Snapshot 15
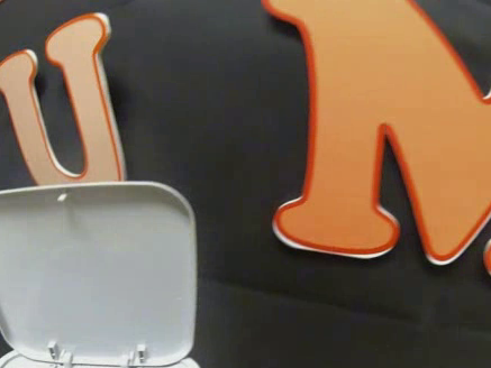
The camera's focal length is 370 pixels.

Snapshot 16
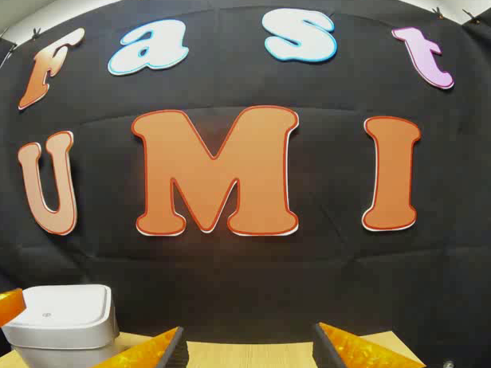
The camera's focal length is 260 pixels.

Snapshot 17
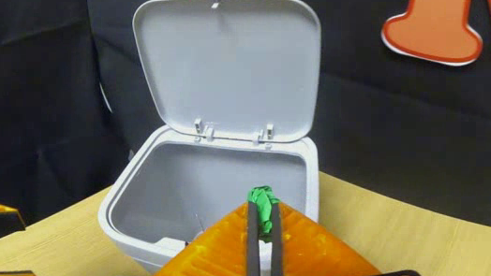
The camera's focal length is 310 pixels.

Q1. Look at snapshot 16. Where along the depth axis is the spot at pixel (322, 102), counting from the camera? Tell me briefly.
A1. 63.2 centimetres or so.

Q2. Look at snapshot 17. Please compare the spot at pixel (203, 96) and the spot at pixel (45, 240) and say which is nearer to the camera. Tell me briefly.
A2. The spot at pixel (203, 96) is nearer.

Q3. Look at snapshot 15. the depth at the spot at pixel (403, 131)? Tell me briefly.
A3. I'd estimate 38.5 centimetres.

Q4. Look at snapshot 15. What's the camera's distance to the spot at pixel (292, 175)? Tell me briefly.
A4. 45.0 centimetres.

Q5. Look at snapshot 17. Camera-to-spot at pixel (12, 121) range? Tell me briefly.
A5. 72.7 centimetres or so.

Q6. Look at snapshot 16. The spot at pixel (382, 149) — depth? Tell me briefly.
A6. 63.0 centimetres from the camera.

